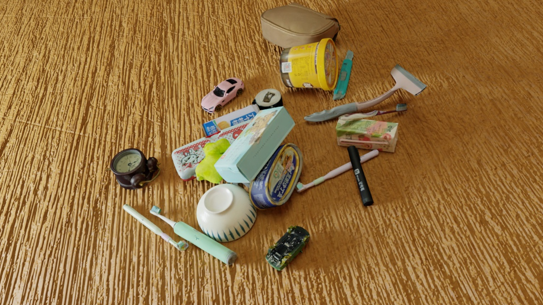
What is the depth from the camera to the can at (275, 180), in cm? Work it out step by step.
Edge pixels: (300, 149), (255, 206)
True span across the line of sight ≈ 14.2 cm
Apparent span = √((300 − 255)² + (206 − 149)²) = 73 px
Focal length ≈ 440 px
Depth = focal length × true span / apparent span = 440 × 14.2 / 73 = 85.6 cm
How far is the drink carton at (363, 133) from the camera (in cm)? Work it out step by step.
Edge pixels: (335, 130), (397, 137)
True span across the line of sight ≈ 13.0 cm
Apparent span = √((397 − 335)² + (137 − 130)²) = 62 px
Depth = focal length × true span / apparent span = 440 × 13.0 / 62 = 92.3 cm
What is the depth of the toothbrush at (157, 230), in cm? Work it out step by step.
Edge pixels: (122, 207), (186, 248)
True span across the line of sight ≈ 15.4 cm
Apparent span = √((186 − 122)² + (248 − 207)²) = 76 px
Depth = focal length × true span / apparent span = 440 × 15.4 / 76 = 89.2 cm
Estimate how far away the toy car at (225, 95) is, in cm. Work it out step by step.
Edge pixels: (202, 108), (241, 80)
True span across the line of sight ≈ 12.0 cm
Apparent span = √((241 − 202)² + (108 − 80)²) = 48 px
Depth = focal length × true span / apparent span = 440 × 12.0 / 48 = 110.0 cm
